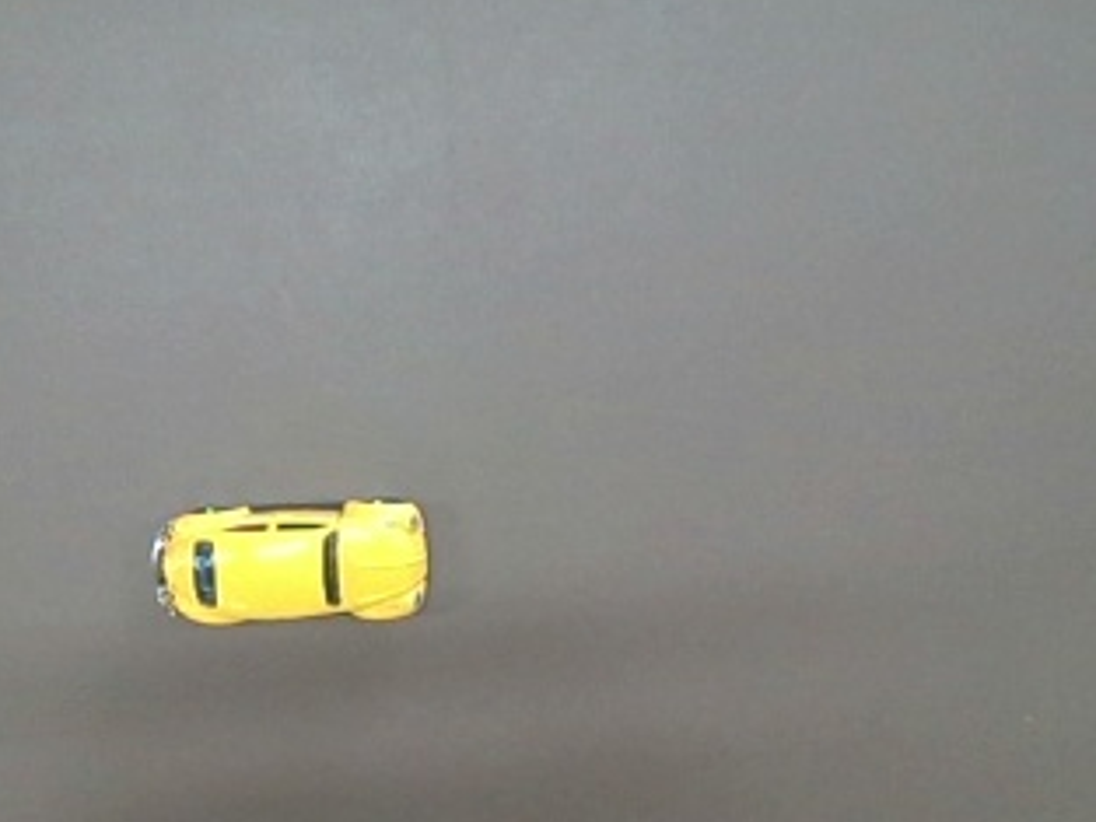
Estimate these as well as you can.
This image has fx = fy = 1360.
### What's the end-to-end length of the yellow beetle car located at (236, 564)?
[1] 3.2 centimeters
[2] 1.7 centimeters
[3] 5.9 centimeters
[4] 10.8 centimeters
4

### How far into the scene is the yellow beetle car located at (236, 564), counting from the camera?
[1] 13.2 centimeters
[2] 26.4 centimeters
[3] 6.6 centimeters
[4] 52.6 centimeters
4

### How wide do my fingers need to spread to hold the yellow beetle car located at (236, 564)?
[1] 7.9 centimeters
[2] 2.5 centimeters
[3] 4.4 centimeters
3

